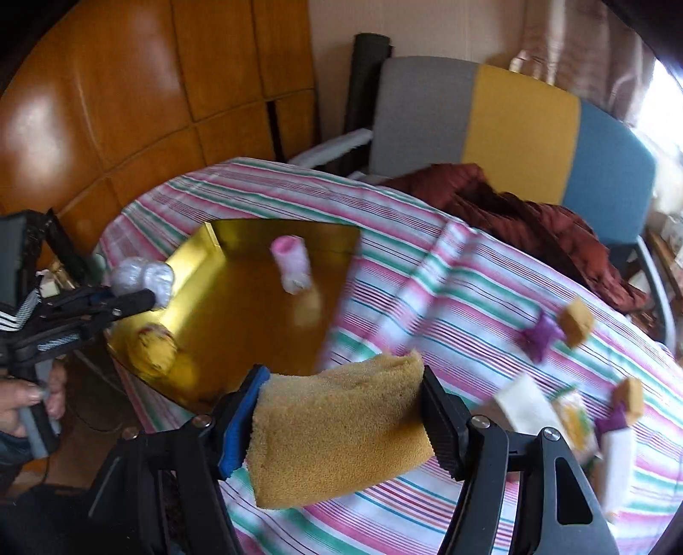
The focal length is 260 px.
<question>Could you estimate how far the rust-red cloth seen at 512,209 is from the camera (mm)? Answer in a sentence. It may not be in the frame, in which case answer not visible.</question>
<answer>The depth of the rust-red cloth seen at 512,209 is 454 mm.</answer>
<question>how much further back is pixel 133,260 compared to pixel 431,384
Use mm. Answer in a sentence.</question>
<answer>In this image, pixel 133,260 is behind pixel 431,384 by roughly 86 mm.</answer>
<question>is there a large yellow sponge here</question>
<answer>Yes</answer>
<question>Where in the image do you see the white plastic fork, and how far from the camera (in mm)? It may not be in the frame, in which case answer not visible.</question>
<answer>not visible</answer>
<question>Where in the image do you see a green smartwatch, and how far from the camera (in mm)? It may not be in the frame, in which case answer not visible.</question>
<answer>not visible</answer>
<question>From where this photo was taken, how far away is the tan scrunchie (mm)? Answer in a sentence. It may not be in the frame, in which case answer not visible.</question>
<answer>not visible</answer>
